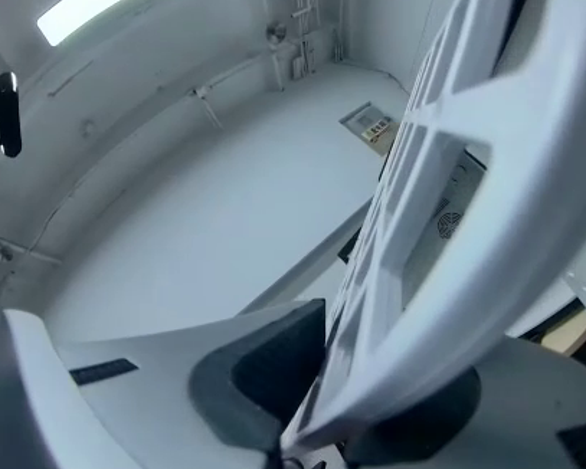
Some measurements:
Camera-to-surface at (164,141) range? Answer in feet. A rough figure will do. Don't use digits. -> Six feet
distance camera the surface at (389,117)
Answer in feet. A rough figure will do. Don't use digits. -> Six feet
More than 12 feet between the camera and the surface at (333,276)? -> No
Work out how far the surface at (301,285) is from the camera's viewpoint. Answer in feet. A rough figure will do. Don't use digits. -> Five feet
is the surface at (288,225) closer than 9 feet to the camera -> Yes
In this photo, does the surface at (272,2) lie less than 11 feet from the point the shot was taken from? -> Yes
